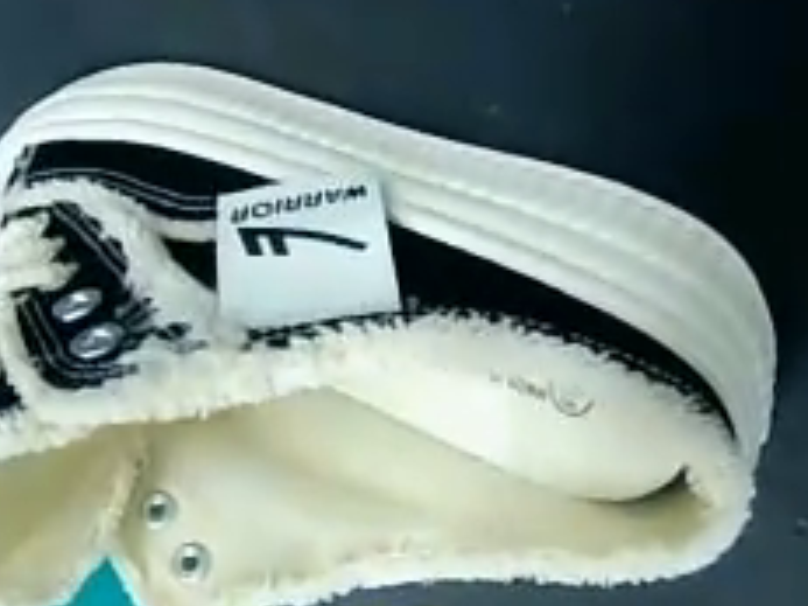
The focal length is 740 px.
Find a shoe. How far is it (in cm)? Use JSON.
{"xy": [351, 355], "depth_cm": 12.7}
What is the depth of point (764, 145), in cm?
12.2
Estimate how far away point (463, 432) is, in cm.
18.6
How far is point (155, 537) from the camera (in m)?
0.190
